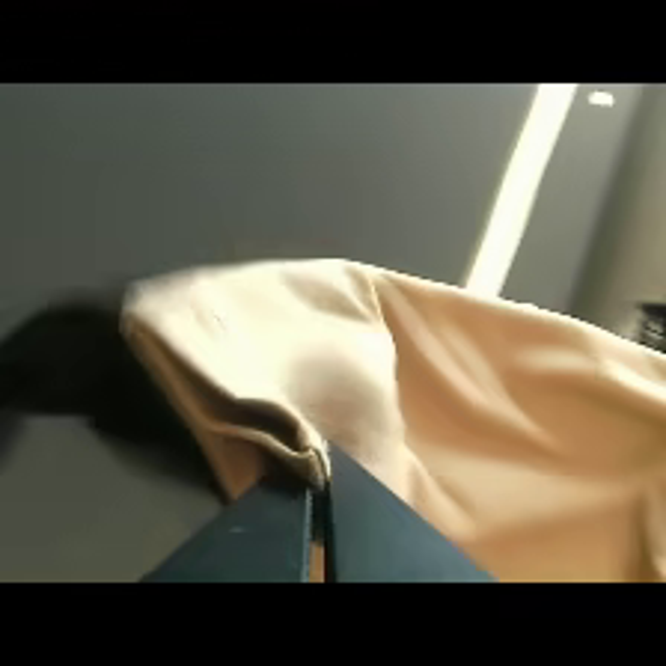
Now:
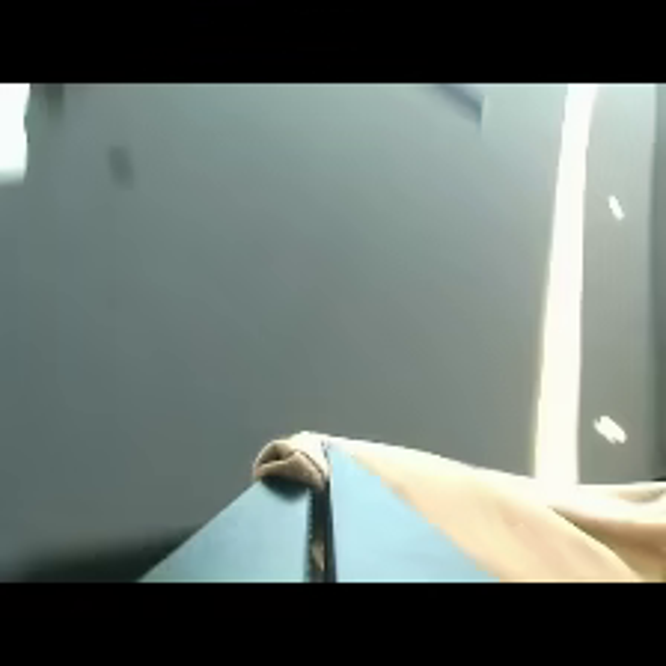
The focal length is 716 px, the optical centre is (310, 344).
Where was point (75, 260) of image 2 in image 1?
out of view
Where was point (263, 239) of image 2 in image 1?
out of view
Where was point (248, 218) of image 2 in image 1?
out of view
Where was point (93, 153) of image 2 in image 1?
out of view
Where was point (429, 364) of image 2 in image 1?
[502, 127]
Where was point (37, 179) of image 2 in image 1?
out of view
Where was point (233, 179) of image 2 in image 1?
out of view
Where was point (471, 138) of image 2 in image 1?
out of view
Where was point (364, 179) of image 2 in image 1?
out of view
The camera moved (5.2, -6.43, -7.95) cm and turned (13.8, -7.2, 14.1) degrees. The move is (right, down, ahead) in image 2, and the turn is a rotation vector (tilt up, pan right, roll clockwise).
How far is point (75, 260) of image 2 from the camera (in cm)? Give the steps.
In image 1: out of view, so can't triangulate
Depth by eye: about 37.3 cm
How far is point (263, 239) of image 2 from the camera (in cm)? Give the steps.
In image 1: out of view, so can't triangulate
Depth by eye: about 42.9 cm
